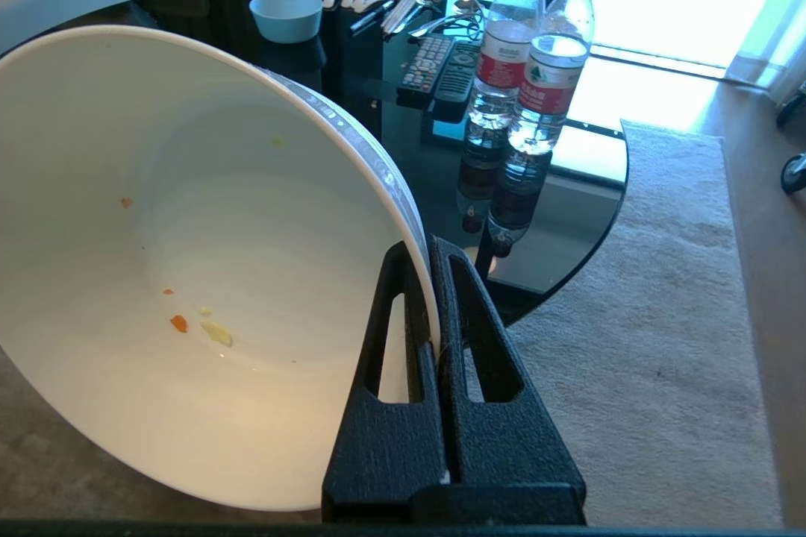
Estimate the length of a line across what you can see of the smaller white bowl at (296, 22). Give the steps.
True size ≈ 10.6 cm
Edge pixels: (255, 22), (320, 22)
Size in pixels = 320 − 255 = 65 px
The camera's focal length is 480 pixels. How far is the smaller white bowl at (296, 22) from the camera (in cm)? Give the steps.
Depth = focal length × true size / size in pixels = 480 × 10.6 / 65 = 78.3 cm
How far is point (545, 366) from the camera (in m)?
0.890
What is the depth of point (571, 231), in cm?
51.8
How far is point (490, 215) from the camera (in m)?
0.537
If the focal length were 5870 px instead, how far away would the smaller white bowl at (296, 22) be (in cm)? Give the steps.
Depth = focal length × true size / size in pixels = 5870 × 10.6 / 65 = 957.3 cm
